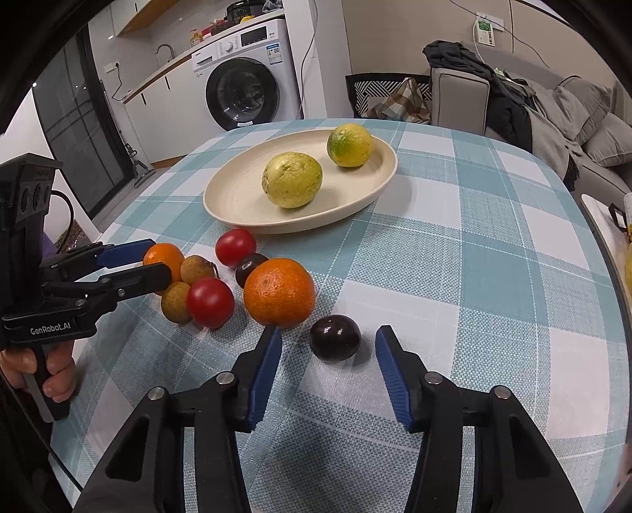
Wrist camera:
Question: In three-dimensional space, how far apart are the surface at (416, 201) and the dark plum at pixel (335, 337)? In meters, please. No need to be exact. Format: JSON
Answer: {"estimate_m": 0.15}

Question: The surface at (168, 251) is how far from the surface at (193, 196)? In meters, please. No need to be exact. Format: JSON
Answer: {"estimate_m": 0.16}

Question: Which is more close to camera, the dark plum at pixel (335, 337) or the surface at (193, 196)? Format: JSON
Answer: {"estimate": "dark plum at pixel (335, 337)"}

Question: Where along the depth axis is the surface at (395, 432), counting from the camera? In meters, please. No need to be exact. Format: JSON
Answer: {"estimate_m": 0.10}

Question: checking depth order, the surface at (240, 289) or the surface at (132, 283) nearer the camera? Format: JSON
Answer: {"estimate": "surface at (132, 283)"}

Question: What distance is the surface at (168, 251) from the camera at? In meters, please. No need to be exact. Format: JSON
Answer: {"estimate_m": 0.15}

